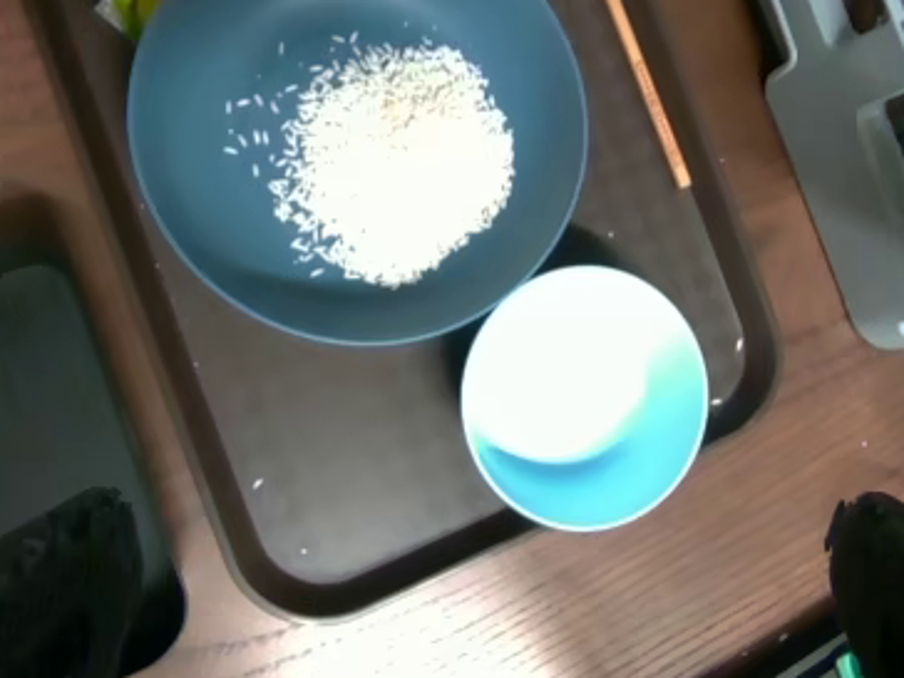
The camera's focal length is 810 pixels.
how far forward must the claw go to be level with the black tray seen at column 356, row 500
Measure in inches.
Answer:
approx. 8.7in
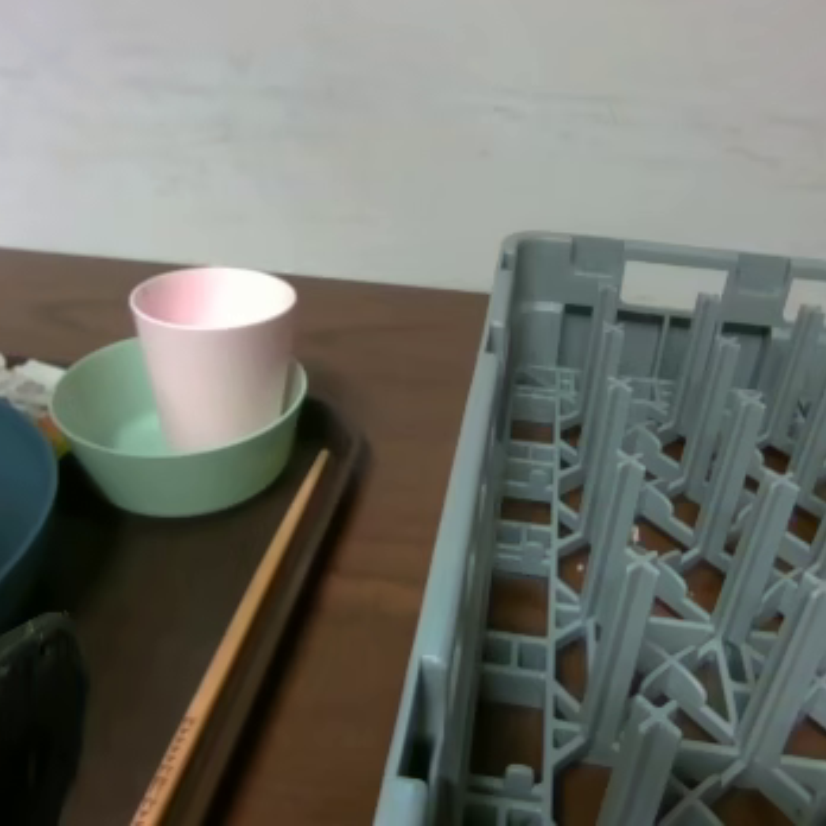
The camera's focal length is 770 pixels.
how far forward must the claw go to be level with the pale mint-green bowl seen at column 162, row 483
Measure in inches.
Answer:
approx. 8.5in
